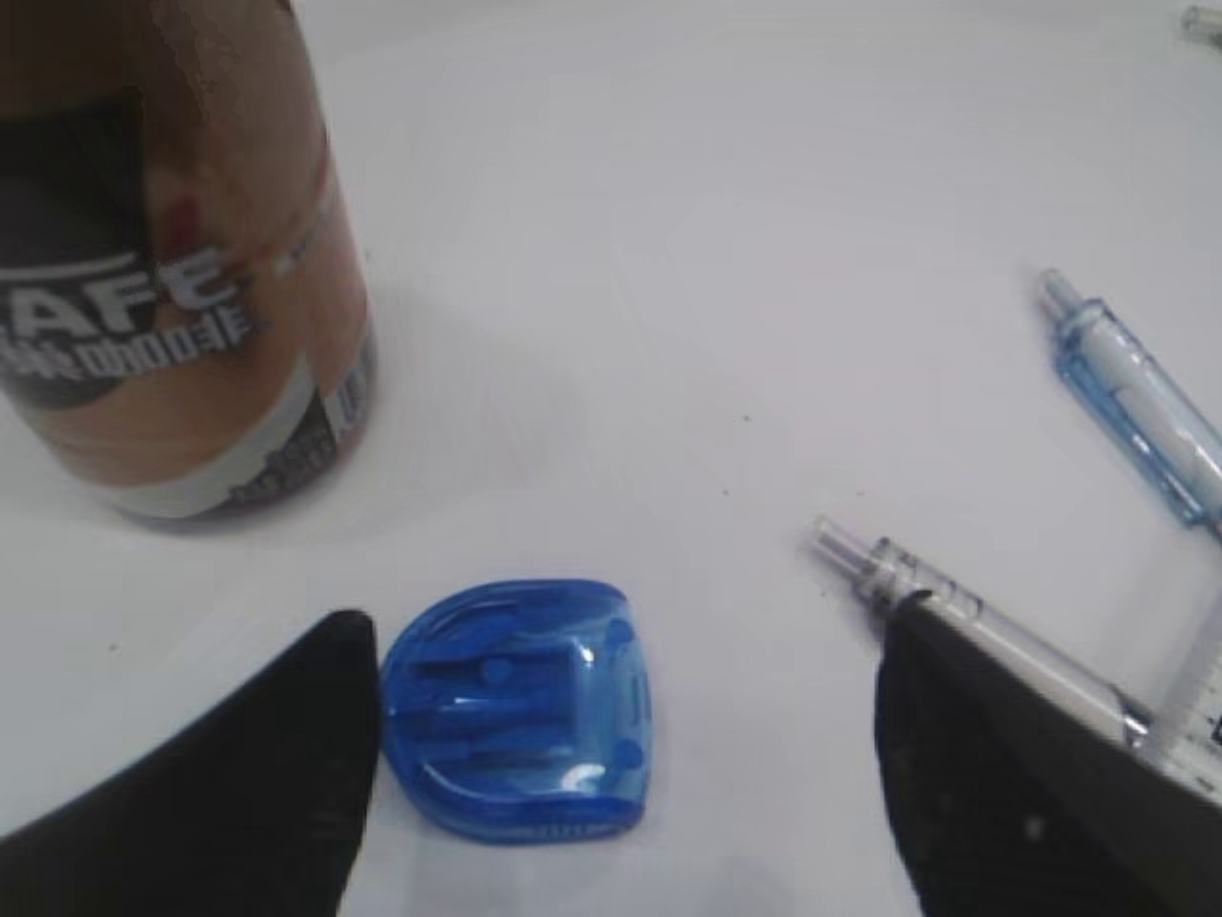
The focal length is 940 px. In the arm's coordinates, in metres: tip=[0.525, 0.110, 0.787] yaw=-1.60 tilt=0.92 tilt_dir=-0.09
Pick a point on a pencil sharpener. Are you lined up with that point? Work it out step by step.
Pencil sharpener: at (516, 707)
Spot straight below the gripper: (615, 718)
Error right in the picture: about -0.015 m
Error up in the picture: about 0.002 m
Picture right, in the arm's axes = (cos(yaw), sin(yaw)) = (cos(-1.60), sin(-1.60)) = (-0.029, -1.000)
Picture up, in the arm's axes = (-sin(yaw), cos(yaw)) = (1.000, -0.029)
Move = error right * picture right + error up * picture up = -0.015 * (-0.029, -1.000) + 0.002 * (1.000, -0.029) = (0.002, 0.015) m
New position = tip + move = (0.525, 0.110) + (0.002, 0.015) = (0.527, 0.125) m
Length of the move = sqrt(0.002^2 + 0.015^2) = 0.015 m
Lined up (within 0.02 m)? 0.015 < 0.02, so yes
